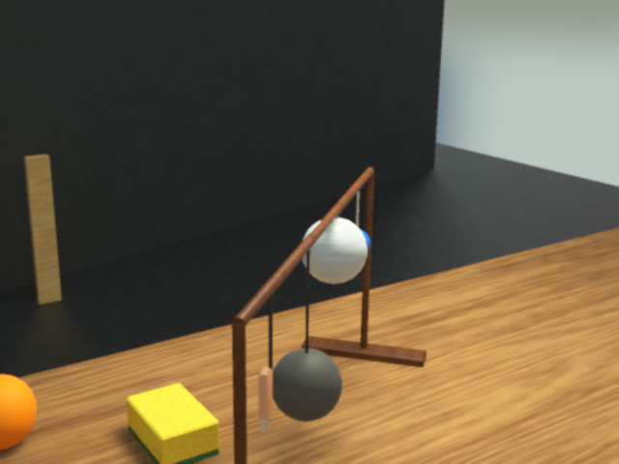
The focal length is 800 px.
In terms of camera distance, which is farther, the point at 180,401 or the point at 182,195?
the point at 182,195

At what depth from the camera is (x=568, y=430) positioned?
2.854ft

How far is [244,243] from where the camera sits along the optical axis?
13.390 ft

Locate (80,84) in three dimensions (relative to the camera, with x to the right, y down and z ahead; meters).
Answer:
(-0.997, -0.643, 3.473)

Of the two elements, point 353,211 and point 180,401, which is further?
point 353,211

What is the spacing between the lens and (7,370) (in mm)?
2716

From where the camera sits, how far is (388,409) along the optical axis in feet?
2.979

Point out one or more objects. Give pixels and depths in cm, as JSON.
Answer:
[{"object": "plug", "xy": [265, 397], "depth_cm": 60.5}, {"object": "ball", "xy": [307, 385], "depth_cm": 70.5}]

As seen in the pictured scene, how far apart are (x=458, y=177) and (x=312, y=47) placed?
158.1 centimetres

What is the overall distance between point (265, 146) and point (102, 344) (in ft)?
5.965

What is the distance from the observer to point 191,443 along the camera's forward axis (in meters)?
0.793

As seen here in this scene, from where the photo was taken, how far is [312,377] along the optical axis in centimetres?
70.7

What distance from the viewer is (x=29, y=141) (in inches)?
131.78

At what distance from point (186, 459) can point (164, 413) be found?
5.3 centimetres

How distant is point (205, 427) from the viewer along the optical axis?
2.615ft

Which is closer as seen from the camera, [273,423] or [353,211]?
[273,423]

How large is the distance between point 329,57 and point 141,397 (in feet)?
13.175

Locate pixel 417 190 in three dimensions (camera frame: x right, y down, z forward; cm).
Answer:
(69.9, -26.6, 516.6)
